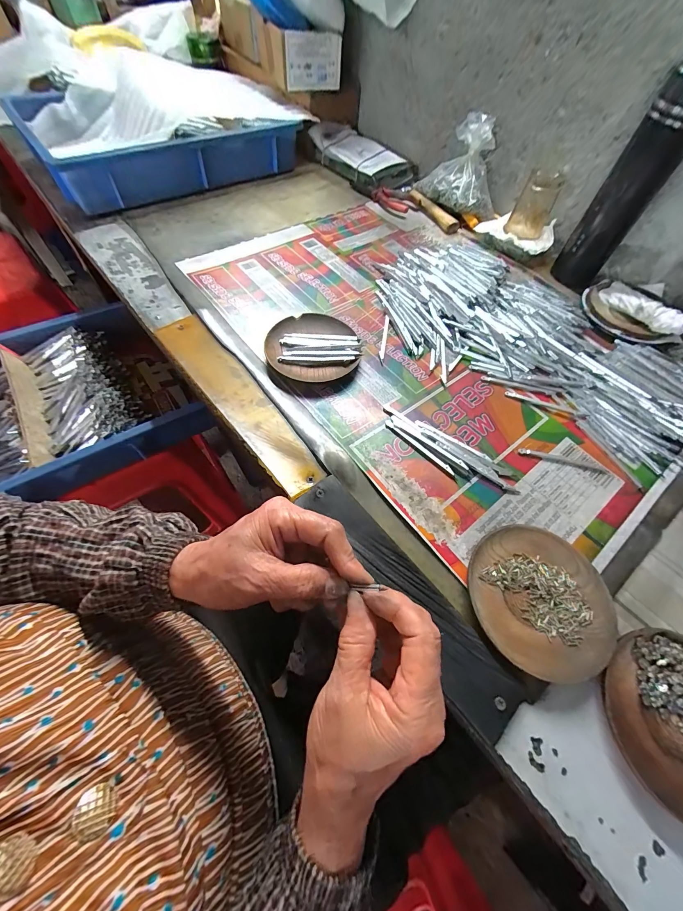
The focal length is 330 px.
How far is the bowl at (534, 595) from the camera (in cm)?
27.4
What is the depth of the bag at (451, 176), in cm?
56.8
